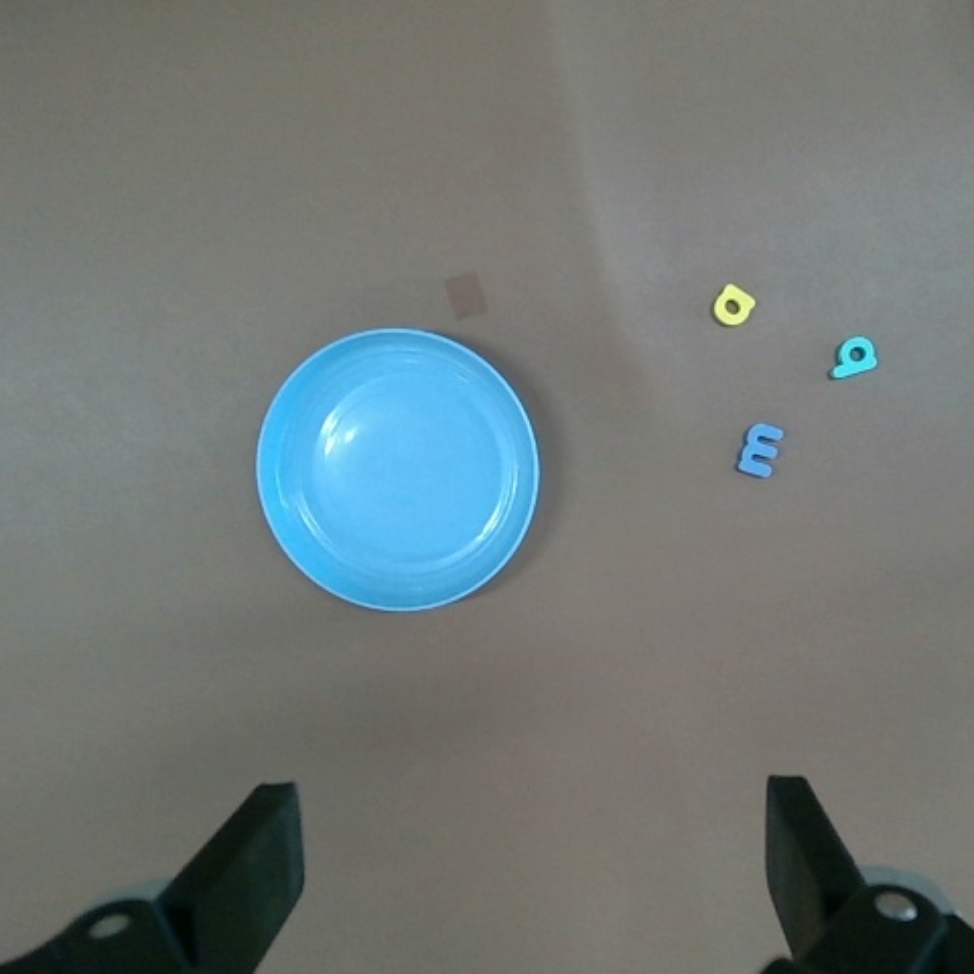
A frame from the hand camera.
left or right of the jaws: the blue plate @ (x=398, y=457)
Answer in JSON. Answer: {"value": "left"}
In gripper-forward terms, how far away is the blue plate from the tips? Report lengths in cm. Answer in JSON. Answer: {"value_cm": 41}
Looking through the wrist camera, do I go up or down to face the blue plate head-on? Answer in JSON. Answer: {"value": "up"}
